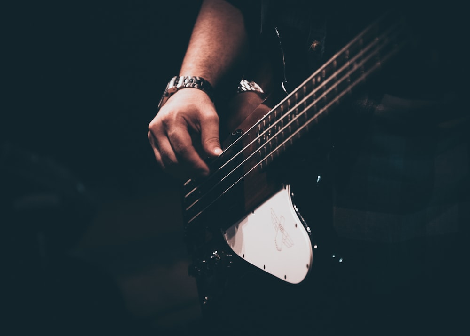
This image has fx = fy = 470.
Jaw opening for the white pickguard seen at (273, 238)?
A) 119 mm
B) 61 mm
A
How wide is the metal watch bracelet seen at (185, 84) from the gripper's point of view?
19 mm.
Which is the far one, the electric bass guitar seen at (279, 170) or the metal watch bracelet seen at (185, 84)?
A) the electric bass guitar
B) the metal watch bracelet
B
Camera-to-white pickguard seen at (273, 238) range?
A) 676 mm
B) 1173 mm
A
